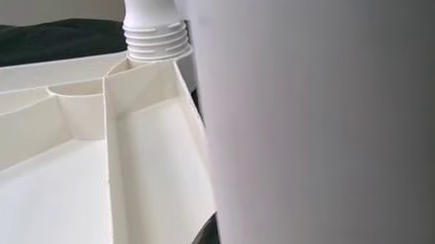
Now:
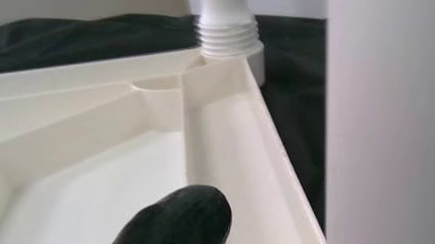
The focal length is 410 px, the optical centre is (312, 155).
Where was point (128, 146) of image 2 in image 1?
[49, 155]
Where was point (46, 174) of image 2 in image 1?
out of view
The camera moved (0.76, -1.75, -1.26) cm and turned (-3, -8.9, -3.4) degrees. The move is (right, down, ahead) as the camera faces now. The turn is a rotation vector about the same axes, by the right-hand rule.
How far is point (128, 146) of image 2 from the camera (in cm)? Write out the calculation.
Same point in image 1: (49, 155)
Lens distortion: small
Without the rotation = (49, 155) rotated by (3, 8.9, 3.4) degrees = (132, 122)
Parallax in y = 122 − 146 = -24 px
Pixels from centre = 122 − 155 = -33 px
Depth = (focal length × move down − pixels from centre × move ahead) / parallax = (410 × (-1.75) − (-33) × (-1.26)) / (-24) = (-717.5 − 41.58) / (-24) = -759.08 / (-24) = 31.6 cm
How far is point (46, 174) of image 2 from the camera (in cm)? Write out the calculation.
Same point in image 1: out of view, so can't triangulate
Depth by eye ≈ 28.3 cm
